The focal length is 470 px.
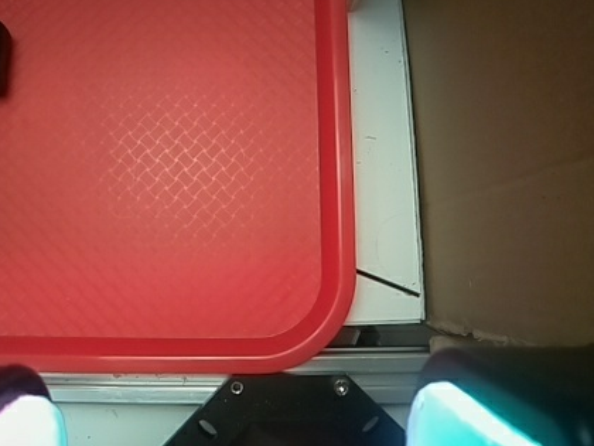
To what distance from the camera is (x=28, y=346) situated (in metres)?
0.25

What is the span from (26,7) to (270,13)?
0.16 m

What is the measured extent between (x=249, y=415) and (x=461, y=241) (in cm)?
14.4

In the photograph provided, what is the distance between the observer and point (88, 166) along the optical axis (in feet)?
0.89

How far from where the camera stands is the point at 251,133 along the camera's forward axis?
0.29 m

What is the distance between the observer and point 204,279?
27.6 cm

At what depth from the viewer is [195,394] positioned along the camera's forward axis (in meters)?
0.27

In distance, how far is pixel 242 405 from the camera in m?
0.24

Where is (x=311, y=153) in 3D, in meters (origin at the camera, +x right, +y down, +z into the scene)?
(0.009, -0.043, 0.293)

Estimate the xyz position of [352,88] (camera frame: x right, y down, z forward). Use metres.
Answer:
(0.036, -0.086, 0.306)

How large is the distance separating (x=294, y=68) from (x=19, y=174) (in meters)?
0.18

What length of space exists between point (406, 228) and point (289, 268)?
3.09 inches

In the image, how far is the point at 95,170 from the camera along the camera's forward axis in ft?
0.89

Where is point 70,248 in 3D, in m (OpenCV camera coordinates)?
(-0.136, 0.015, 0.266)

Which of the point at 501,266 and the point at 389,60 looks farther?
the point at 389,60

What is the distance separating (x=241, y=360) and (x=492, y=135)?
172 millimetres

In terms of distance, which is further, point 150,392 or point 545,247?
point 150,392

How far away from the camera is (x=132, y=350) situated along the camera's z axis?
26.0 cm

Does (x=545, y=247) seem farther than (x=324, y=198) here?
No

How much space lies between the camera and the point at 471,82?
0.781 ft
